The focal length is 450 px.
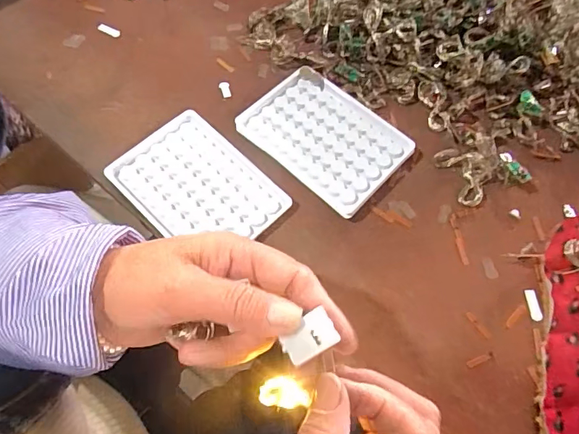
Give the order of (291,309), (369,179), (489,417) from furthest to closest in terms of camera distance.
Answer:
(369,179) → (489,417) → (291,309)

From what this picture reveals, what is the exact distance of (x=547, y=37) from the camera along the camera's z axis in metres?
0.416

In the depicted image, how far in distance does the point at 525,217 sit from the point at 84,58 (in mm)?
433

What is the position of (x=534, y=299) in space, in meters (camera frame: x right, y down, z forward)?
(0.189, 0.064, 0.352)

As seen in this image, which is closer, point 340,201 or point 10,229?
point 10,229

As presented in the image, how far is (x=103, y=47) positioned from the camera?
44.8cm

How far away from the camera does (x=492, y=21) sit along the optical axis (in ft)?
1.382

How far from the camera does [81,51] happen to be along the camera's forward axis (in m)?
0.444

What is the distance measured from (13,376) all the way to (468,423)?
0.968 ft

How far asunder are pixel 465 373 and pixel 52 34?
0.484 meters

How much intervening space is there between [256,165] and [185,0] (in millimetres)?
232

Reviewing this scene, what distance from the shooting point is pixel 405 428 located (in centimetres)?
20.6

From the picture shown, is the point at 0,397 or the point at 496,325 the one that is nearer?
the point at 0,397

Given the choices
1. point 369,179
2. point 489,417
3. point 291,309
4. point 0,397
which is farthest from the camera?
point 369,179

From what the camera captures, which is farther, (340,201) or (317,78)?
(317,78)

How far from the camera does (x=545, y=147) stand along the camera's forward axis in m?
0.409

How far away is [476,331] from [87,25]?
459mm

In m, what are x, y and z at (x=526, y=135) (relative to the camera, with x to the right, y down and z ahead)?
(0.213, -0.073, 0.411)

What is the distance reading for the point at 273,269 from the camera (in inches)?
9.75

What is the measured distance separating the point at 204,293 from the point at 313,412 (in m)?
0.076

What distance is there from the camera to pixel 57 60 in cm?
43.8

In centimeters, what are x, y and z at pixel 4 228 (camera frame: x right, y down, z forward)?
(-16.2, 0.6, 25.5)

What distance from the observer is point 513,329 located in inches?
13.51
